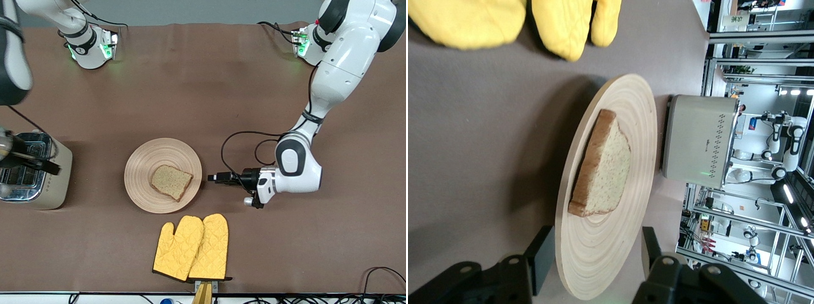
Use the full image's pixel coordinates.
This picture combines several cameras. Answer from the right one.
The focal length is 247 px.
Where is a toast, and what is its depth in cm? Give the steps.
Pixel: (604, 168)
Edges: (591, 215), (618, 123)
Size in pixels = sqrt((618 - 591)^2 + (215 - 123)^2) = 96 px
Actual size ≈ 10.8 cm
Depth = focal length * actual size / size in pixels = 247 * 10.8 / 96 = 27.8 cm
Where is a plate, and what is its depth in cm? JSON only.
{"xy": [617, 241], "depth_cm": 39.9}
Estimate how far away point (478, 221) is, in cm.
19.1
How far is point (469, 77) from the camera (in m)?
0.166
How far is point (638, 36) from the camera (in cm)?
42.1
